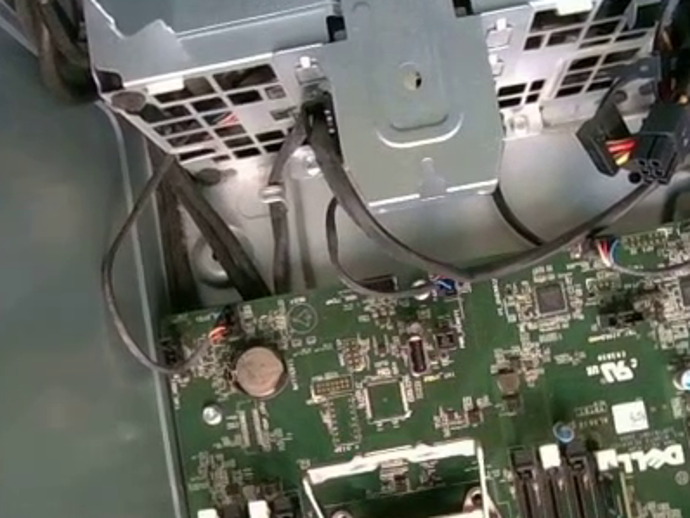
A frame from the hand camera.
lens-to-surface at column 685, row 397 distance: 0.263 meters.
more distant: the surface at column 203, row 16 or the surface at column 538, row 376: The surface at column 538, row 376.
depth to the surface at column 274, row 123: 0.274 meters.
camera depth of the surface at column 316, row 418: 0.279 meters.
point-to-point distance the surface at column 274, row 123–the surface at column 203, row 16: 0.058 meters.
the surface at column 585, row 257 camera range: 0.275 meters.
